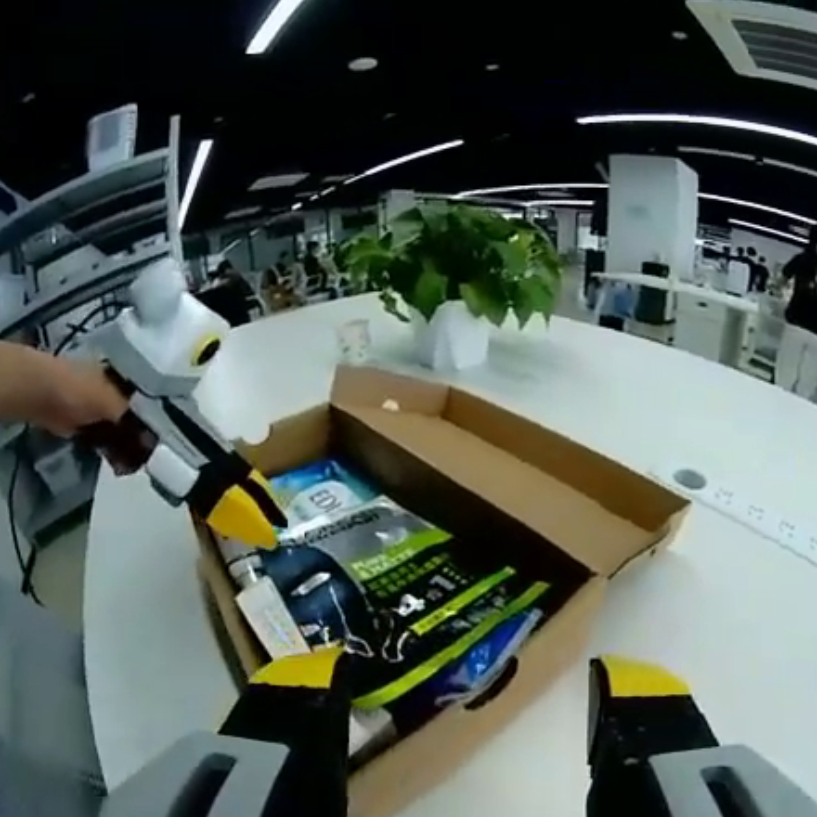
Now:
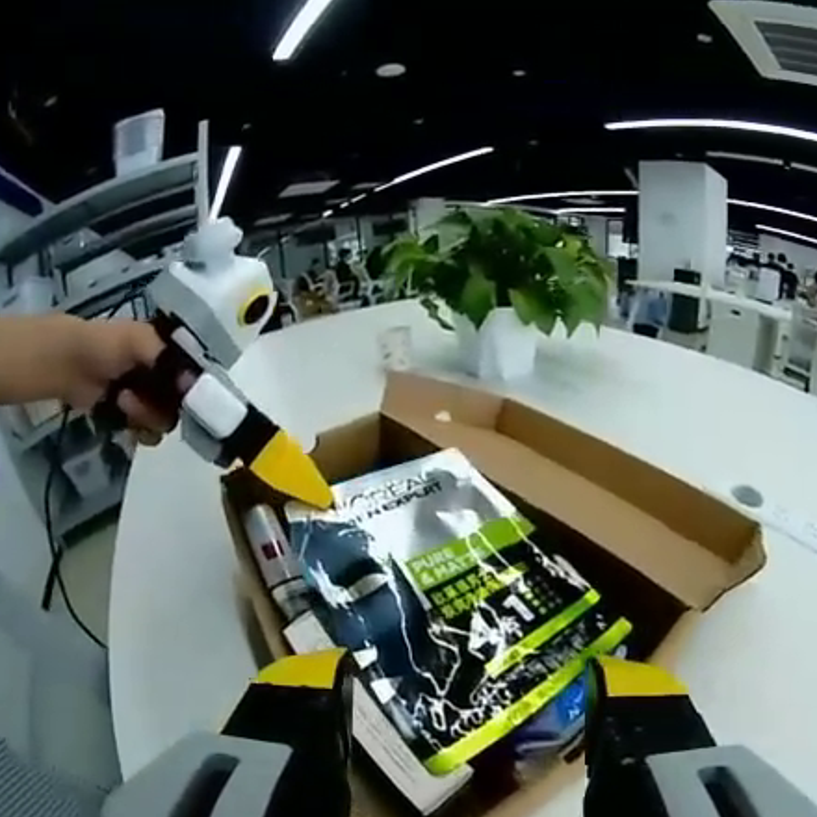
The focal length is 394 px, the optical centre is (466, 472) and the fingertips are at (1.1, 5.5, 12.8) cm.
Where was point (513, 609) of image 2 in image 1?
[437, 584]
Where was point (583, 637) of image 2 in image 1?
[504, 597]
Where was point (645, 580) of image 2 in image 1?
[558, 551]
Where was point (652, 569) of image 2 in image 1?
[567, 541]
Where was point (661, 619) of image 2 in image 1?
[569, 583]
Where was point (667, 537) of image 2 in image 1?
[599, 516]
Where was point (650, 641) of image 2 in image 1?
[557, 601]
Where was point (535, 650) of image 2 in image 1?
[458, 612]
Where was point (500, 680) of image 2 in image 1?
[423, 637]
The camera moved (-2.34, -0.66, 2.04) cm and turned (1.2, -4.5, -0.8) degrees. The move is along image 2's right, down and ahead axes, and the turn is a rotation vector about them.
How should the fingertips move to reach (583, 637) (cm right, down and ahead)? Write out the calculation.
In image 1: (504, 597)
Lens distortion: too large to triangulate
Depth ≈ 16.3 cm
Right of the camera ≈ 5.4 cm
Down from the camera ≈ 7.6 cm
Offset = (right, down, depth) - fingertips = (5.4, 7.6, 16.3) - (1.1, 5.5, 12.8) = (4.3, 2.1, 3.5) cm
Would closing now pinch that exact spot? no
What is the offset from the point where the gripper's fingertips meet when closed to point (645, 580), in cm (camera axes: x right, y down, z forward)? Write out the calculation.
In image 1: (558, 551)
Lens distortion: too large to triangulate
Depth ≈ 16.5 cm
Right of the camera ≈ 8.3 cm
Down from the camera ≈ 5.0 cm
Offset = (right, down, depth) - fingertips = (8.3, 5.0, 16.5) - (1.1, 5.5, 12.8) = (7.2, -0.5, 3.7) cm
Would closing now pinch that exact spot? no
